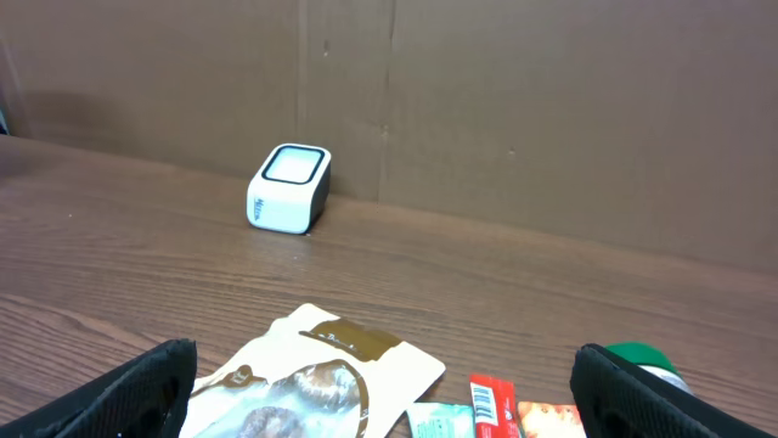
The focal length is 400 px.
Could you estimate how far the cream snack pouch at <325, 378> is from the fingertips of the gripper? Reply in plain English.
The distance from the fingertips to the cream snack pouch at <325, 378> is 21.0 cm.
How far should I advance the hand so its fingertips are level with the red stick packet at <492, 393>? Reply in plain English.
The approach-axis offset between the TCP and the red stick packet at <492, 393> is 12.9 cm.
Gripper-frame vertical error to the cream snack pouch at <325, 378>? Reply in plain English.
The TCP, moving up or down in the gripper's own frame to center on the cream snack pouch at <325, 378>, needs to go 15.3 cm down.
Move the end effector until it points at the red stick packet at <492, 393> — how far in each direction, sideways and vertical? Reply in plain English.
The horizontal and vertical correction to target the red stick packet at <492, 393> is 7.5 cm to the right and 15.7 cm down.
